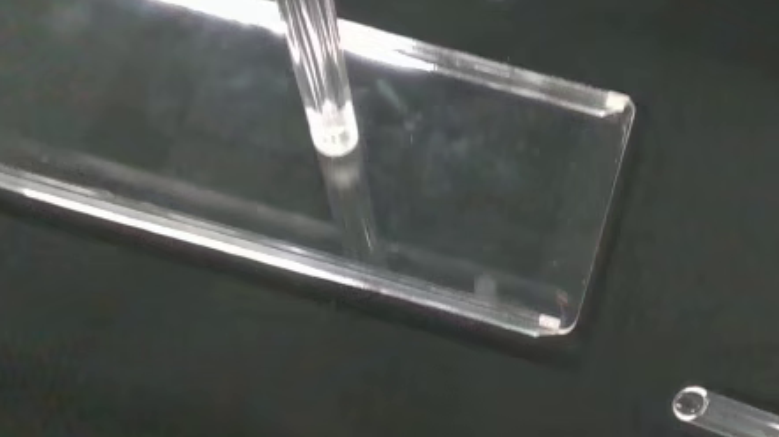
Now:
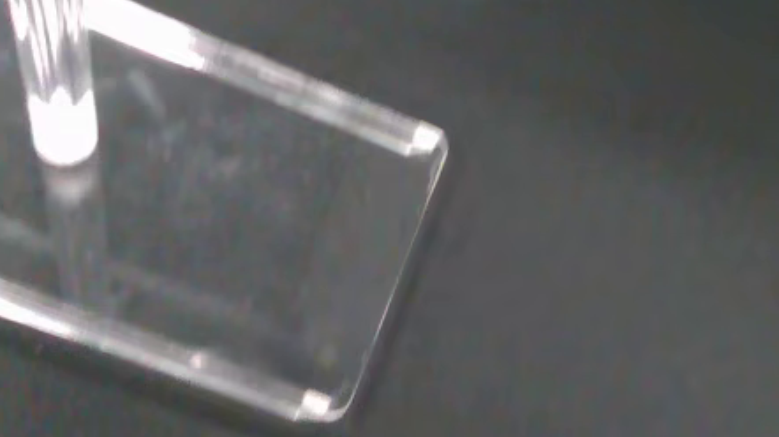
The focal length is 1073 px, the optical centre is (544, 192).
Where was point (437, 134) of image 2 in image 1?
[625, 98]
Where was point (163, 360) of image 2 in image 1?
[429, 298]
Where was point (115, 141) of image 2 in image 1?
[371, 135]
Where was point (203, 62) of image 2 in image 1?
[431, 66]
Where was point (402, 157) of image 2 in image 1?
[598, 118]
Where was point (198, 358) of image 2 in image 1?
[455, 294]
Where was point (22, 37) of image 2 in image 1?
[297, 65]
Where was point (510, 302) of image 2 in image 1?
[701, 233]
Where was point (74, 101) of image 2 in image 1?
[339, 108]
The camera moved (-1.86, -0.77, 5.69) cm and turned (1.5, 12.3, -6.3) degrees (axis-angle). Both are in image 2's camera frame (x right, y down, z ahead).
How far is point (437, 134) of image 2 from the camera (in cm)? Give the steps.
Match in image 1: (625, 98)
Lens distortion: small
Without the rotation = (625, 98) rotated by (-1.5, -12.3, 6.3) degrees = (402, 123)
Disparity in x = 402 − 437 = -35 px
Pixels from centre = 402 − 544 = -142 px
Depth = (focal length × move right − pixels from centre × move ahead) ÷ disparity = (1073 × (-1.86) − (-142) × 5.69) ÷ (-35) = (-1995.78 − (-807.98)) ÷ (-35) = -1187.8 ÷ (-35) = 33.9 cm
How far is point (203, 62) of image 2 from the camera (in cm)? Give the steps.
Match in image 1: (431, 66)
Lens distortion: small
Without the rotation = (431, 66) rotated by (-1.5, -12.3, 6.3) degrees = (204, 64)
Disparity in y = 64 − 62 = 2 px, too small to triangulate
Depth by eye ≈ 33.0 cm
